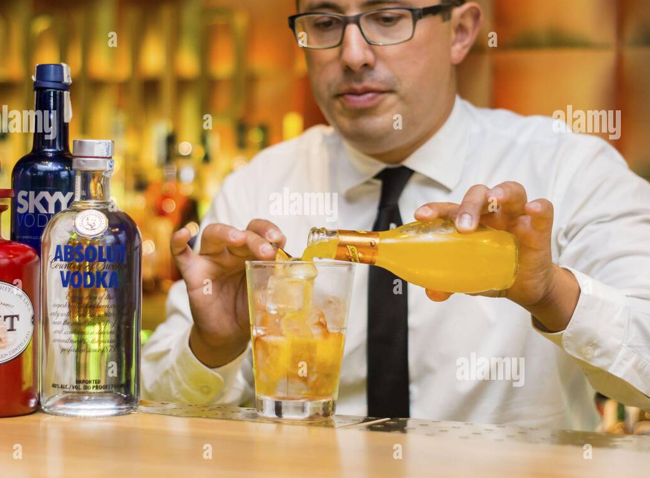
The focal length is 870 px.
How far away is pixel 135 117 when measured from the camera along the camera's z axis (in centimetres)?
313

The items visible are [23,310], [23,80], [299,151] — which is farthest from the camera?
[23,80]

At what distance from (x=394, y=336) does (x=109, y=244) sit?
2.67ft

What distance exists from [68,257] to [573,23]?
2.18m

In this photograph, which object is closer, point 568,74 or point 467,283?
point 467,283

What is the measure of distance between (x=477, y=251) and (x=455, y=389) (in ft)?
2.53

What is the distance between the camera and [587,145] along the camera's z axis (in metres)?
1.87

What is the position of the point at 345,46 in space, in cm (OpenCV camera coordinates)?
(4, -38, 171)

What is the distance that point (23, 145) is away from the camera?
3287 millimetres

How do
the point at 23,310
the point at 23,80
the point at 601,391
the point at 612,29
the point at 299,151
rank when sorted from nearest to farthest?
the point at 23,310
the point at 601,391
the point at 299,151
the point at 612,29
the point at 23,80

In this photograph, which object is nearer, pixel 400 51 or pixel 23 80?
pixel 400 51

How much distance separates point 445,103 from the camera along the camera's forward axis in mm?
1884

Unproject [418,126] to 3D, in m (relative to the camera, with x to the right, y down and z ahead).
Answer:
(0.19, -0.23, 1.81)

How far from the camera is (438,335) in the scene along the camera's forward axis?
176 cm

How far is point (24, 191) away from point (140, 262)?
7.4 inches

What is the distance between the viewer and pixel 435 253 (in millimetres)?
1028

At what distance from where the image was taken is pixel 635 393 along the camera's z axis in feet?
4.65

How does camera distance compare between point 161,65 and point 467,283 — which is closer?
point 467,283

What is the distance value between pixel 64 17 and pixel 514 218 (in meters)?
2.59

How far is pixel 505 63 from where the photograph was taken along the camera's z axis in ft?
9.21

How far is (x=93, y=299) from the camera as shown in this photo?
3.17 feet

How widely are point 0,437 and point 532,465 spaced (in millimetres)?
508

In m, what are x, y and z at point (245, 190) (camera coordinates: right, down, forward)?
(-0.19, -0.12, 2.10)
